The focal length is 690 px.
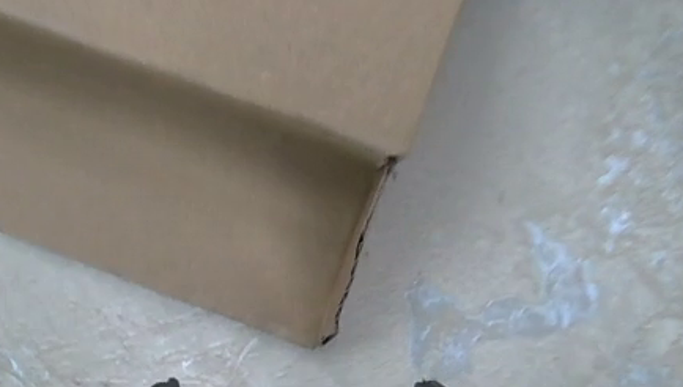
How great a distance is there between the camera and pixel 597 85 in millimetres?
198

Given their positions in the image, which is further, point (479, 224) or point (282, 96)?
point (479, 224)

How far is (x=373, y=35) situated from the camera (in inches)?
5.44

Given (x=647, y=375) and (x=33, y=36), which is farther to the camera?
(x=647, y=375)

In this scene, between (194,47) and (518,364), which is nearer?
(194,47)

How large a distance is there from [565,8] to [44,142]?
0.156 metres

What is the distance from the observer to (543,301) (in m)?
0.201

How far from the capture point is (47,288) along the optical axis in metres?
0.206

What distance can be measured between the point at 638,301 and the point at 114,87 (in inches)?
6.53

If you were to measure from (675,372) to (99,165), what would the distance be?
0.595 ft

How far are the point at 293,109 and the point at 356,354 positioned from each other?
0.093m

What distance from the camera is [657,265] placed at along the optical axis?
0.654 ft

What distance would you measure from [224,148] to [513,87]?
85 millimetres

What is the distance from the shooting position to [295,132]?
14.6 cm

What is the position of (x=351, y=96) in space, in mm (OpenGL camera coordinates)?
(2, 19, -139)

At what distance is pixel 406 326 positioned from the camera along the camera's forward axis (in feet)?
0.664

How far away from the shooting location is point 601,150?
0.199 m

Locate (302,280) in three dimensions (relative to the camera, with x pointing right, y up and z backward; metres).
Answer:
(-0.012, -0.026, -0.203)

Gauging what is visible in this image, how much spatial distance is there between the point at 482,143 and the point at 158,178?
0.314 feet

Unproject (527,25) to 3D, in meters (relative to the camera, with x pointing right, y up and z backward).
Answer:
(0.052, 0.046, -0.199)

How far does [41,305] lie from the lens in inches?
8.12
